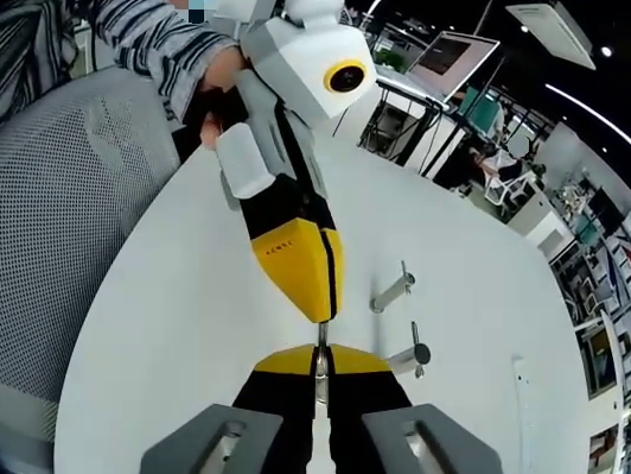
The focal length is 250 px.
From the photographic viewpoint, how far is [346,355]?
100 millimetres

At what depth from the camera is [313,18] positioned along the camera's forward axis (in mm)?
107

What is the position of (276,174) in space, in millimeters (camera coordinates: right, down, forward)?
(-16, -27, 104)

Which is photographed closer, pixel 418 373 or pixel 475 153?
pixel 418 373

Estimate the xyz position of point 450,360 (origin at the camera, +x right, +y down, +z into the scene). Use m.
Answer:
(0.168, 0.153, 0.252)

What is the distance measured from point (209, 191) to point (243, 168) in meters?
0.218

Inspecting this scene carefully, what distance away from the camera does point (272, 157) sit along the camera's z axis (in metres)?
0.105

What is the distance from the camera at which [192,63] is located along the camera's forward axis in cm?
12.5

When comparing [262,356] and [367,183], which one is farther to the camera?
[367,183]

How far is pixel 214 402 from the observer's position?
0.152 meters

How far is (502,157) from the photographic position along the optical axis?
1871mm

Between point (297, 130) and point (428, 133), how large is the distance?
6.567ft

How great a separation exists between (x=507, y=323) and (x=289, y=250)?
45.7cm

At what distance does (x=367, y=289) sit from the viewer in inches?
11.05

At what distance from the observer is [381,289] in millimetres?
289

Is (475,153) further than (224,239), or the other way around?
(475,153)

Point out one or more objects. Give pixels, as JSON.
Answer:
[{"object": "loose cotter pin", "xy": [323, 339]}, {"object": "grey mesh chair", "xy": [31, 252]}]

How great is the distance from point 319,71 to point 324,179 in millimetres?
273
